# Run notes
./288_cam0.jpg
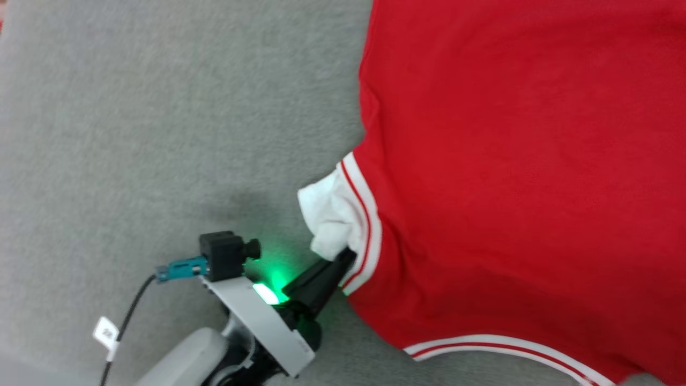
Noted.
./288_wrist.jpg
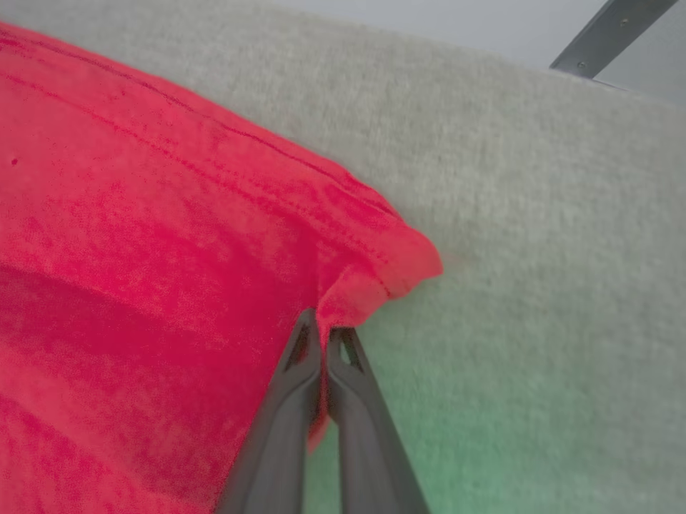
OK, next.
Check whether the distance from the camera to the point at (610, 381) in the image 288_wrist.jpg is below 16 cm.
yep
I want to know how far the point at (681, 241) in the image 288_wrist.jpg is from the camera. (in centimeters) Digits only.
13.2
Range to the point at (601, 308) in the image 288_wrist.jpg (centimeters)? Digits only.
12.3
